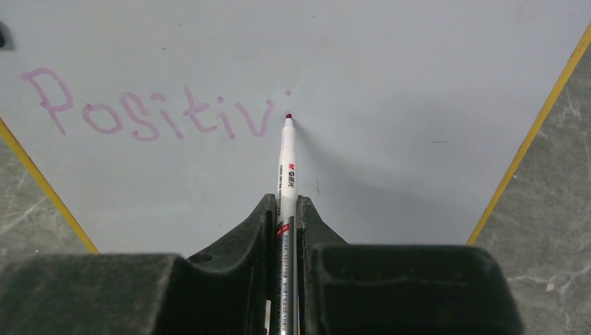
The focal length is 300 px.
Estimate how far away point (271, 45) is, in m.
0.16
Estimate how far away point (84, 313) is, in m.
0.03
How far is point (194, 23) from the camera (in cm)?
14.9
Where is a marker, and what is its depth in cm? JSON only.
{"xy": [288, 296], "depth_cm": 10.3}
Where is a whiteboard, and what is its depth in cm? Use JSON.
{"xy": [152, 86], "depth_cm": 16.8}
